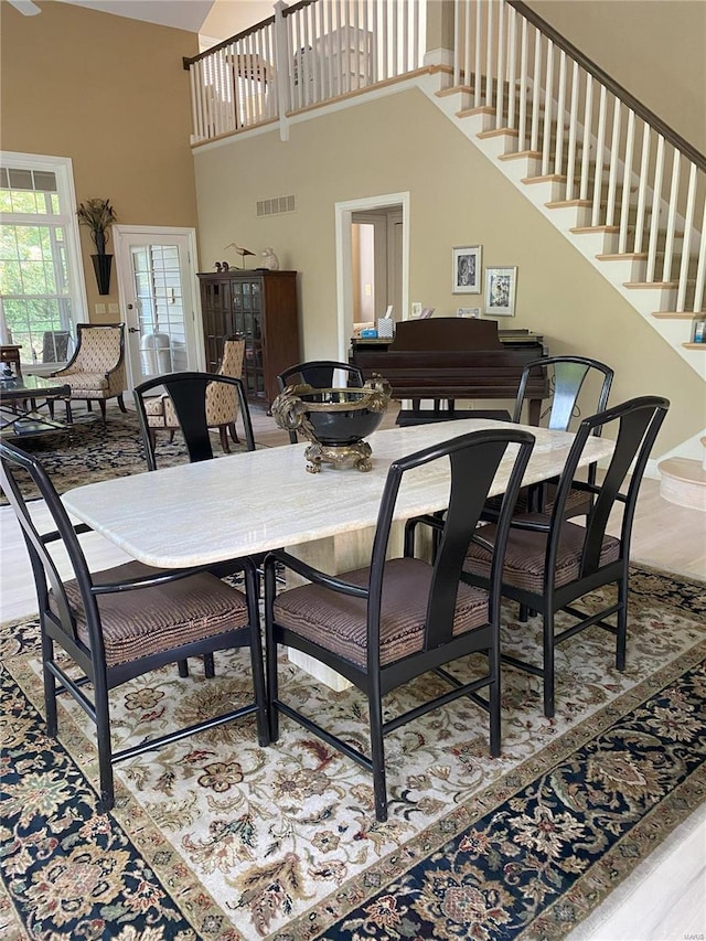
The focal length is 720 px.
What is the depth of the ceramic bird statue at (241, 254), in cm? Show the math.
Edges: (225, 246), (246, 266)
Physical size ≈ 33.1 cm
Size in pixels = √((246 - 225)² + (266 - 246)²) = 29 px
Distance = focal length · physical size / size in pixels = 720 · 33.1 / 29 = 821.8 cm
